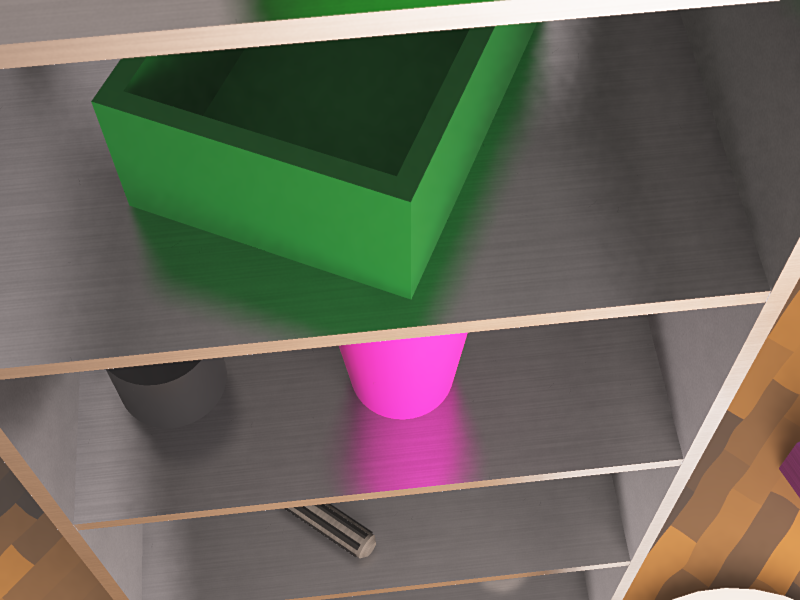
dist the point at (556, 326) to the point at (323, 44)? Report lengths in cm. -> 18.8 cm
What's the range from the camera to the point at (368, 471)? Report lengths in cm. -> 51.3 cm
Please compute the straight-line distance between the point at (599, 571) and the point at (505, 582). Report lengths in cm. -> 7.9 cm
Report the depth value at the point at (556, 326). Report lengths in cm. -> 55.1 cm
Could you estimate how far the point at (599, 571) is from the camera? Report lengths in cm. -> 73.2 cm
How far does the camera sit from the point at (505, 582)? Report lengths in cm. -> 78.4 cm
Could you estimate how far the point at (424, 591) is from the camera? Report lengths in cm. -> 78.1 cm
